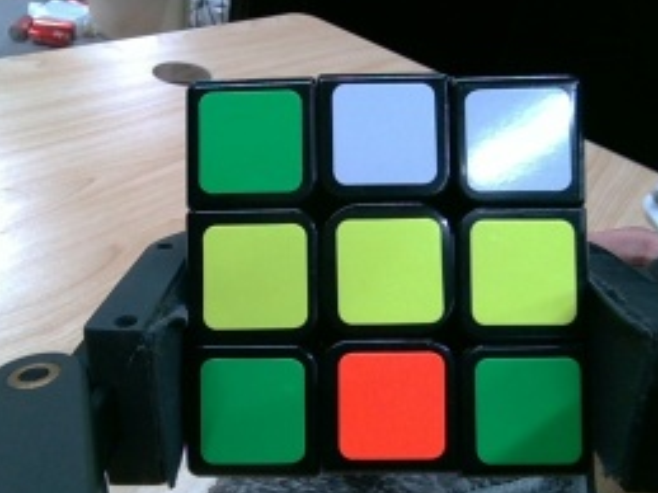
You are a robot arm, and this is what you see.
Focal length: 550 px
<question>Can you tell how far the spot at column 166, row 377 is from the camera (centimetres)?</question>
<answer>From where the picture was taken, the spot at column 166, row 377 is about 7.6 cm away.</answer>
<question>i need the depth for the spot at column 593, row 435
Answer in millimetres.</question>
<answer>From the lens, the spot at column 593, row 435 is about 81 mm away.</answer>
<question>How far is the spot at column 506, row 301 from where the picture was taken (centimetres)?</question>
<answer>In this image, the depth of the spot at column 506, row 301 is roughly 8.3 cm.</answer>
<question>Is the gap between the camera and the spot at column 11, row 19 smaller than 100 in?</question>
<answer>Yes.</answer>
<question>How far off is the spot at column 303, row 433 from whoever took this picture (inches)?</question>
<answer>Relative to the camera, the spot at column 303, row 433 sits at a depth of 3.1 in.</answer>
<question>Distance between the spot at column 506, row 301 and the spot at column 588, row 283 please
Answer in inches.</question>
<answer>Measured point to point, the spot at column 506, row 301 and the spot at column 588, row 283 are 0.5 in apart.</answer>
